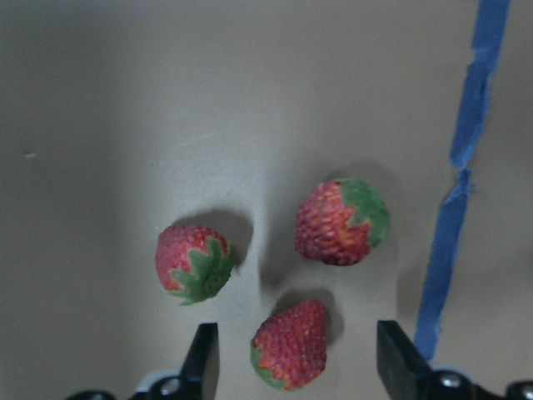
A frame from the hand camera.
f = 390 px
(1) How far do the arm's fingertips sit from the strawberry located at (287,357)? Tell me briefly.
Solution: The strawberry located at (287,357) is 9 mm away.
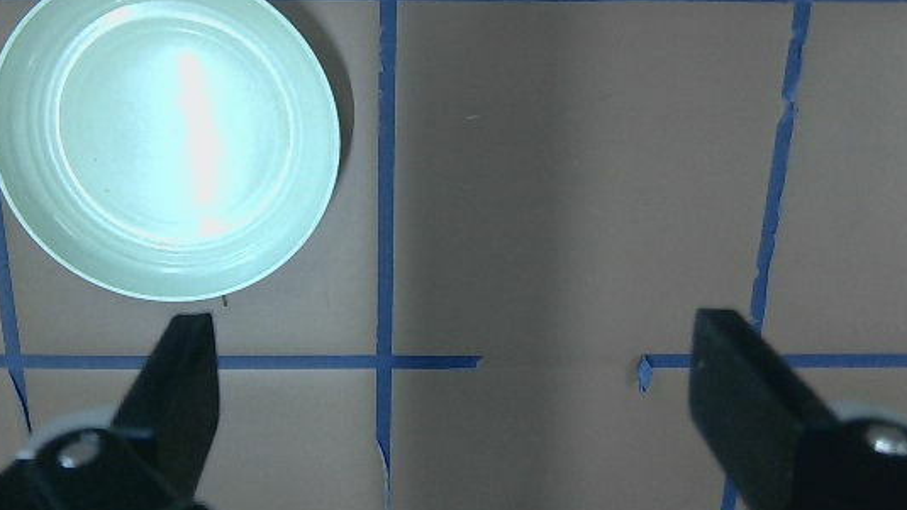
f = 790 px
(2) How far do the arm's fingertips sit from the plate located at (165,129)? Tell me briefly.
Solution: The plate located at (165,129) is 343 mm away.
